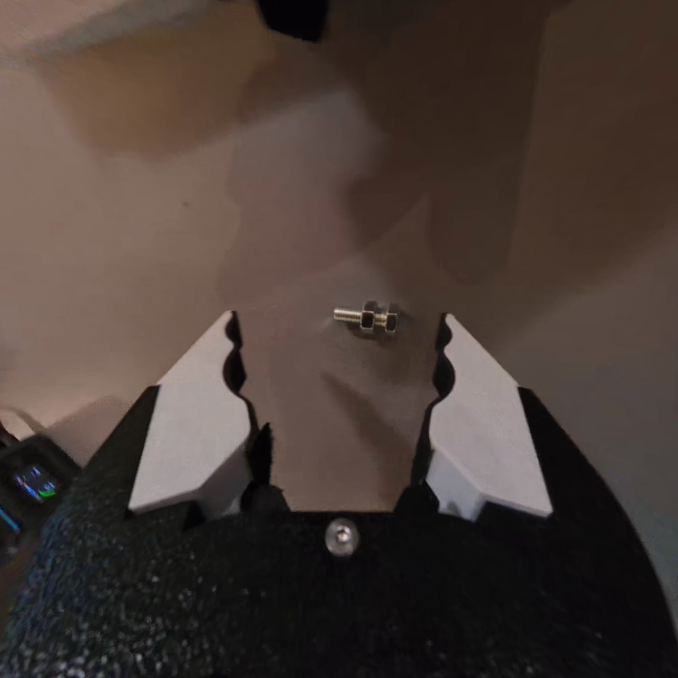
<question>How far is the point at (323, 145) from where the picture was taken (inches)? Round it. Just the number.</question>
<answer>6</answer>
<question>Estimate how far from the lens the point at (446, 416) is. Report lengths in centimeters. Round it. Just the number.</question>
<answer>8</answer>
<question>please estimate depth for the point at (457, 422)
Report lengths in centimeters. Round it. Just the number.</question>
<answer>8</answer>
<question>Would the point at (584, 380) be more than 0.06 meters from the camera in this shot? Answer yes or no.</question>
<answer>yes</answer>
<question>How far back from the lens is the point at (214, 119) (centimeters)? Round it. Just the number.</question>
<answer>16</answer>
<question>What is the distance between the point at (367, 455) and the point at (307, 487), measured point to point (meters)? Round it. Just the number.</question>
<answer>0.06</answer>
